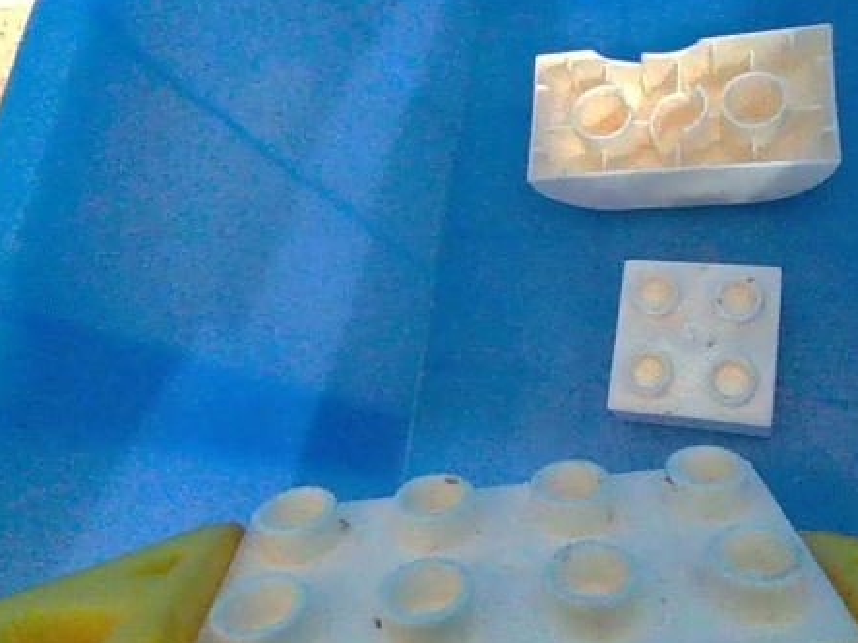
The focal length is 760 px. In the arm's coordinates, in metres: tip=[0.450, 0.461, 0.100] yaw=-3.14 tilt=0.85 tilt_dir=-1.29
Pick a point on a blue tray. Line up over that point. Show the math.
Blue tray: at (177, 109)
Going straight down, the gripper lands at: (521, 572)
Gap right in the picture ≈ -0.048 m
Gap up in the picture ≈ 0.064 m
Picture right, in the arm's axes = (cos(yaw), sin(yaw)) = (cos(-3.14), sin(-3.14)) = (-1.000, -0.002)
Picture up, in the arm's axes = (-sin(yaw), cos(yaw)) = (0.002, -1.000)
Move = gap right · picture right + gap up · picture up = -0.048 · (-1.000, -0.002) + 0.064 · (0.002, -1.000) = (0.048, -0.064) m
Goal = tip + move = (0.450, 0.461) + (0.048, -0.064) = (0.498, 0.397) m
Length of the move = √(0.048² + (-0.064)²) = 0.080 m
Lined up before moving (within 0.02 m)? 0.080 ≥ 0.02, so no
